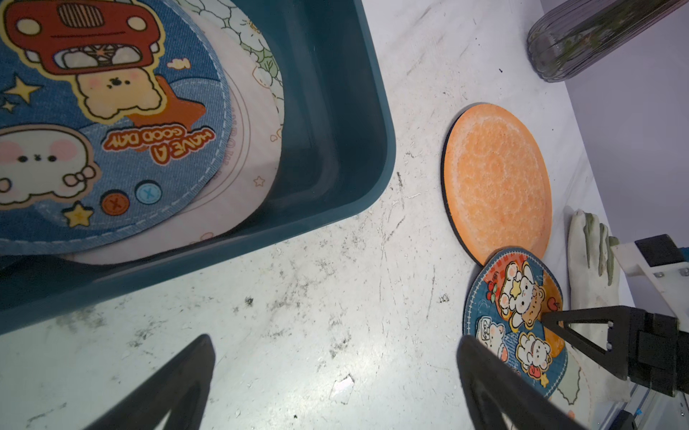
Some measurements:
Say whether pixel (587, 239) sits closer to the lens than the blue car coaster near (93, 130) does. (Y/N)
N
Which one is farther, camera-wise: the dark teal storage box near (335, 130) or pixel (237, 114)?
The dark teal storage box near (335, 130)
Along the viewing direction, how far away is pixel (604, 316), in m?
0.268 meters
